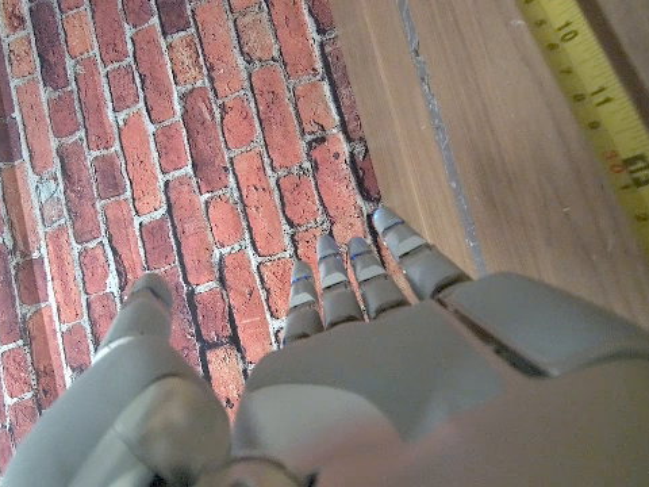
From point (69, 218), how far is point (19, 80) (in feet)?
0.98

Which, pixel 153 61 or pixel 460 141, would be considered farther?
pixel 153 61

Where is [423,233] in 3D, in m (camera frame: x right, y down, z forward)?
(0.107, -0.010, 0.353)

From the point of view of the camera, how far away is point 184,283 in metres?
0.51

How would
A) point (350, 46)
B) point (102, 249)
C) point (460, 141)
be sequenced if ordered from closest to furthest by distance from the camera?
point (460, 141)
point (350, 46)
point (102, 249)

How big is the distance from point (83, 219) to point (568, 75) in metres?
0.68

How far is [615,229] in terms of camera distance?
13.5 cm

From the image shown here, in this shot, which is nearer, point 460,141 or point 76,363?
point 460,141

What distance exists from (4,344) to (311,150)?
0.67m

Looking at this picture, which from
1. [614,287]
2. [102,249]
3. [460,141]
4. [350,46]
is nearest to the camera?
[614,287]

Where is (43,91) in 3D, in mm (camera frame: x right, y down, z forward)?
(-570, -284, 545)

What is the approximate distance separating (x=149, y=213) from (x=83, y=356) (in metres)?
0.28

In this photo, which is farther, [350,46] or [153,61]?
[153,61]

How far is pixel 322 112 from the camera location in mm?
531

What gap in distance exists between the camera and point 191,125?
0.53m

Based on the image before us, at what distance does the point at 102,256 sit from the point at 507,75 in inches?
24.58

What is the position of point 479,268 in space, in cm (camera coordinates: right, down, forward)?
(11.6, 1.8, 25.1)

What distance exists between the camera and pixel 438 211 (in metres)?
0.30

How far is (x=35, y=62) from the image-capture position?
55.1cm

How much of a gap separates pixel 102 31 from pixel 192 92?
234 mm

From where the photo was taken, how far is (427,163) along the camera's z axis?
29.6 centimetres

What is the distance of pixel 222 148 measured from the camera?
52.7cm

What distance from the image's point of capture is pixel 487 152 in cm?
20.3
